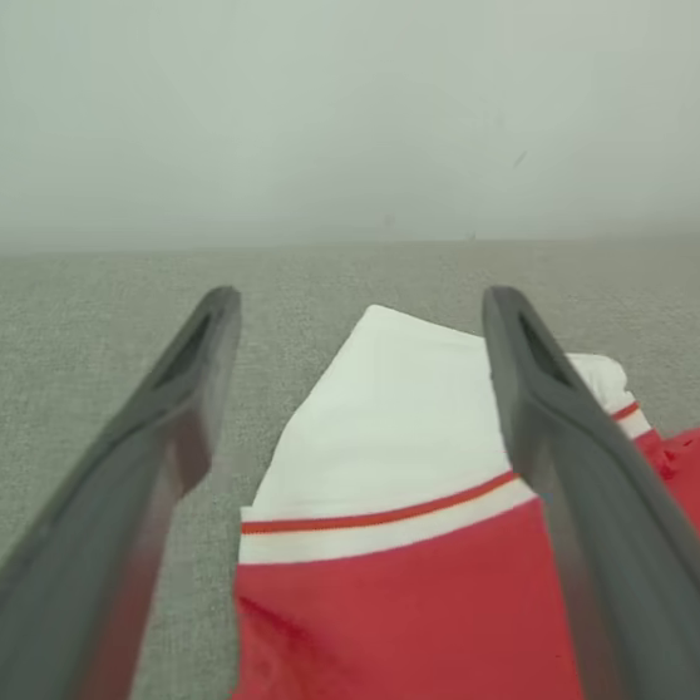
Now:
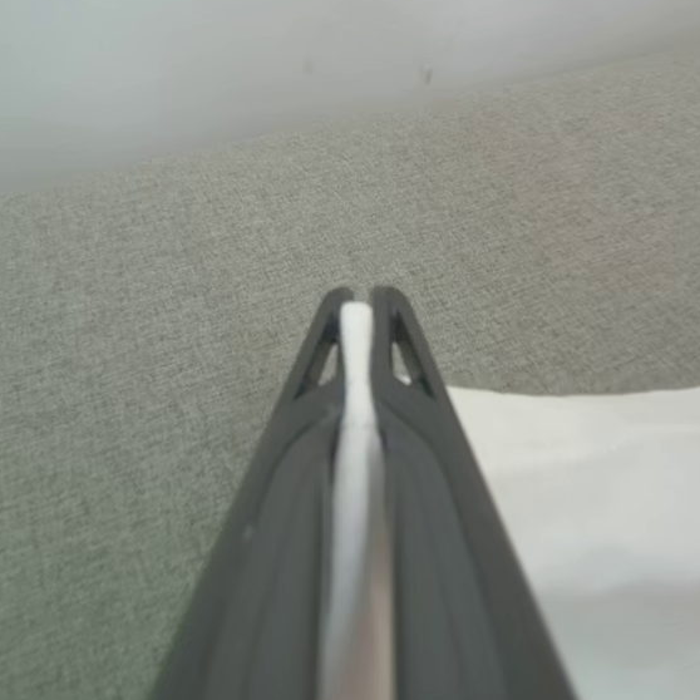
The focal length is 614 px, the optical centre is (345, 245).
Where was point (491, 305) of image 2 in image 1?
[470, 322]
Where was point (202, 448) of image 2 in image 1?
[324, 343]
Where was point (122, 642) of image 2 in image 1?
[288, 392]
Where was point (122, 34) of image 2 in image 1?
[281, 180]
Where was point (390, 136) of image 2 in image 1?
[433, 248]
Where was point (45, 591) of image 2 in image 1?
[256, 375]
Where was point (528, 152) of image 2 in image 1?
[512, 266]
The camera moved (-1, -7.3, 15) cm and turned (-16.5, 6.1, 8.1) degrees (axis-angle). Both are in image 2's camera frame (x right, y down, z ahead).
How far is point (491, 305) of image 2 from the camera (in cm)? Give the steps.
Same point in image 1: (470, 322)
Lens distortion: small
With the camera's turn undone = (470, 322) rotated by (16.5, -6.1, -8.1) degrees = (401, 131)
Disparity in y = 131 - 305 = -174 px
Pixels from centre = 131 - 245 = -114 px
Depth = (focal length * move down - pixels from centre * move ahead) / disparity = (614 * (-7.3) - (-114) * 15) / (-174) = (-4482.2 - (-1710)) / (-174) = -2772.2 / (-174) = 15.9 cm
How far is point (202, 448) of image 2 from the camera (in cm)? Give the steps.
Same point in image 1: (324, 343)
Lens distortion: small
With the camera's turn undone = (324, 343) rotated by (16.5, -6.1, -8.1) degrees = (260, 172)
Disparity in y = 172 - 448 = -276 px
Pixels from centre = 172 - 245 = -73 px
Depth = (focal length * move down - pixels from centre * move ahead) / disparity = (614 * (-7.3) - (-73) * 15) / (-276) = (-4482.2 - (-1095)) / (-276) = -3387.2 / (-276) = 12.3 cm
